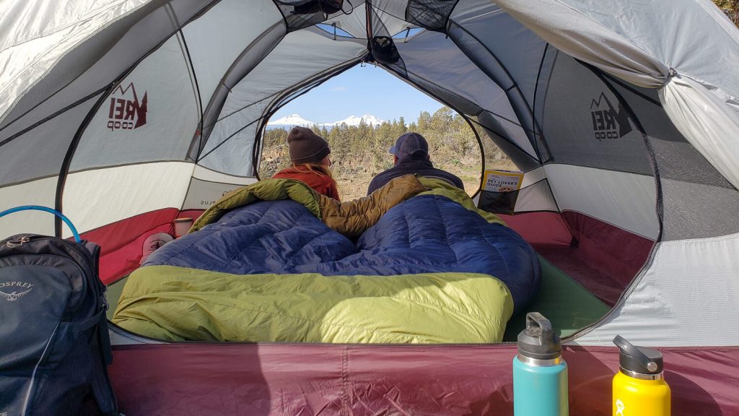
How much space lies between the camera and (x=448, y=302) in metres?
1.31

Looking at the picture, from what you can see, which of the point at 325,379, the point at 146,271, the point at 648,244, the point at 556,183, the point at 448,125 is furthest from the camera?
the point at 448,125

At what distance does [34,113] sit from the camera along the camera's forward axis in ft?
5.36

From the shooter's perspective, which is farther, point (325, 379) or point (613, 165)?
point (613, 165)

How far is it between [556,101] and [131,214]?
2508 millimetres

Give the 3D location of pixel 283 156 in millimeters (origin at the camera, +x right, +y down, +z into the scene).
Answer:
(-1580, -945, 8789)

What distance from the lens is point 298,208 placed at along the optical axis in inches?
89.1

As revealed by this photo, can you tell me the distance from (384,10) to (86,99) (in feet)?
6.42

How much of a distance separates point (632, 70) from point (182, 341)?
1395mm

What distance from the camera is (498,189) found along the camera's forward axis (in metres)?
3.41

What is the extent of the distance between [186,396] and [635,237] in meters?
2.05

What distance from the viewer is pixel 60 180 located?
87.1 inches

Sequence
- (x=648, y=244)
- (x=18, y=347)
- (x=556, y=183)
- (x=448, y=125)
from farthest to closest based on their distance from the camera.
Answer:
(x=448, y=125), (x=556, y=183), (x=648, y=244), (x=18, y=347)

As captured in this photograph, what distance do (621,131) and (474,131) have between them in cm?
159

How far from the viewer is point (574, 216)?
9.58 feet

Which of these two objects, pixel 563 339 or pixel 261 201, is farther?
pixel 261 201

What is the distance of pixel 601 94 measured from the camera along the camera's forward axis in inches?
87.1

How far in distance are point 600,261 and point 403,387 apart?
5.91 ft

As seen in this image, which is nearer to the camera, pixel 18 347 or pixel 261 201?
pixel 18 347

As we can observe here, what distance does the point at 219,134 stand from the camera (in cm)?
354

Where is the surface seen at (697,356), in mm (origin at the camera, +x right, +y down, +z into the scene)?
(841, 380, 1230)

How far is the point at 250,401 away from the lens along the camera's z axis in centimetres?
120

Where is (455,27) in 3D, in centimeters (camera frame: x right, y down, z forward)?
(55, -116, 310)
